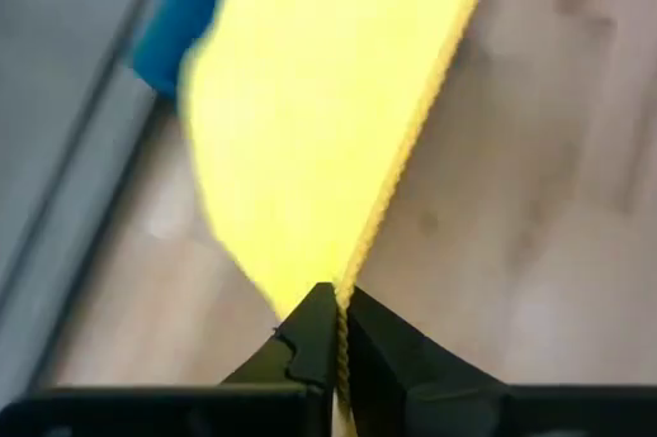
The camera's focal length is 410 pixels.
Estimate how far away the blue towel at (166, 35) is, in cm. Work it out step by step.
Actual size ~ 3.7 cm
Edges: (149, 27), (190, 46)
Size in the image = sqrt((190 - 149)**2 + (46 - 27)**2) = 45 px
Distance from the camera = focal length * actual size / size in the image = 410 * 3.7 / 45 = 33.7 cm
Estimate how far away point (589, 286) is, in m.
0.280
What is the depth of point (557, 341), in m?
0.277
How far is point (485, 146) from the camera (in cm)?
32.3
